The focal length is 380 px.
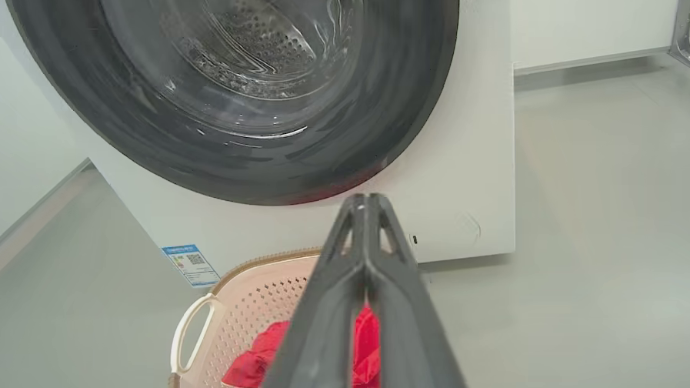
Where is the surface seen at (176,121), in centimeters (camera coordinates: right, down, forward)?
(-22.5, -9.8, 53.0)

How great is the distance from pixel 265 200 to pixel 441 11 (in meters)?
0.340

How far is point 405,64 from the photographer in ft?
1.411

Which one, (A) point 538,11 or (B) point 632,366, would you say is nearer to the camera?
(B) point 632,366

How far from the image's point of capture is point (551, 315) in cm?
54.1

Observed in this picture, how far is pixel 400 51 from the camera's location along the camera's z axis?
42.5 cm

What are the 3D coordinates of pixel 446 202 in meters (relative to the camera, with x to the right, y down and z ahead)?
(0.155, 0.012, 0.567)

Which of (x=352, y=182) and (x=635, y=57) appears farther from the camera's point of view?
(x=635, y=57)

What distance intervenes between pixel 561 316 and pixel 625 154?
471mm

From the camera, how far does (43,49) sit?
46.5 cm

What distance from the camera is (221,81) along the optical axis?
524 mm

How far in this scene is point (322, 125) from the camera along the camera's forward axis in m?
0.504

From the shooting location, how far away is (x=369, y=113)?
0.477m

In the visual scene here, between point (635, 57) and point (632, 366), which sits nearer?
point (632, 366)

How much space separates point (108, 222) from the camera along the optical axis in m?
1.215

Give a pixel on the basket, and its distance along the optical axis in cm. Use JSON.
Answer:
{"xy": [250, 290], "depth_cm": 59.3}

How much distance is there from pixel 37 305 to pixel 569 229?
4.006ft

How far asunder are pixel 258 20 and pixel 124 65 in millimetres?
178
